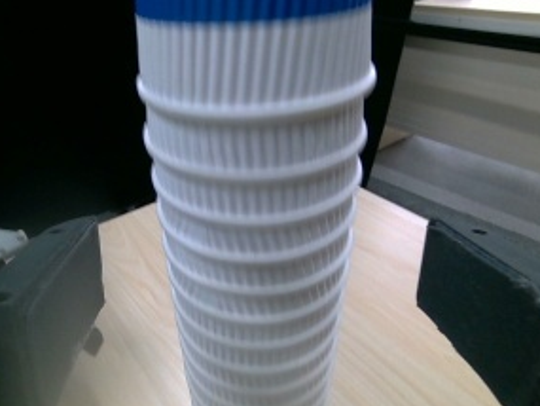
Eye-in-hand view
Seen from the camera, the spot at pixel column 442, row 93 lies at a depth of 5.4 ft.
Comparing how far the spot at pixel column 404, row 31 and the spot at pixel column 432, row 129 are from the camera, the nearer is the spot at pixel column 404, row 31.
As far as I can tell, the spot at pixel column 281, row 384 is 0.6 ft from the camera.
Measured point to point, the spot at pixel column 463, row 401 and the spot at pixel column 442, row 93 are 5.0 ft apart.
